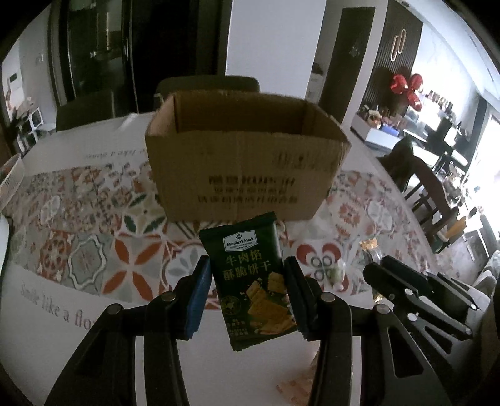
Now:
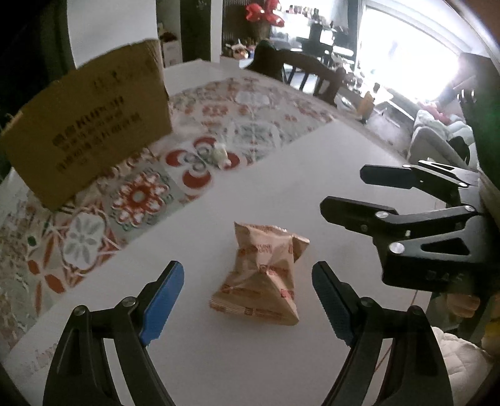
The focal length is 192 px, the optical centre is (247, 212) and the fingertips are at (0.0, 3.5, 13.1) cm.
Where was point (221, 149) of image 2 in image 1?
[341, 269]
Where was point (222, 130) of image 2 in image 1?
[348, 245]
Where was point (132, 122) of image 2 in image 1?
[287, 202]
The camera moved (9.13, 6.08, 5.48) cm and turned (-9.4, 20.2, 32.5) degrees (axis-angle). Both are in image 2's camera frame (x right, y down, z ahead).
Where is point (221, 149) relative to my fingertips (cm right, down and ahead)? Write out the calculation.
In image 1: (341, 269)
Lens distortion: too large to triangulate
Estimated depth ≈ 23.0 cm
Right of the camera ≈ -3.3 cm
Down from the camera ≈ -7.9 cm
From the fingertips = (right, down, depth) − fingertips = (-3.3, -7.9, 23.0) − (0.0, 3.5, 13.1) = (-3.3, -11.4, 9.9) cm
Between the fingers? no
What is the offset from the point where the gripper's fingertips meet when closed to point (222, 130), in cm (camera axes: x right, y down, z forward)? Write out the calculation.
In image 1: (348, 245)
Lens distortion: too large to triangulate
Estimated depth ≈ 27.0 cm
Right of the camera ≈ -3.7 cm
Down from the camera ≈ -12.3 cm
From the fingertips = (right, down, depth) − fingertips = (-3.7, -12.3, 27.0) − (0.0, 3.5, 13.1) = (-3.7, -15.8, 13.9) cm
Between the fingers? no
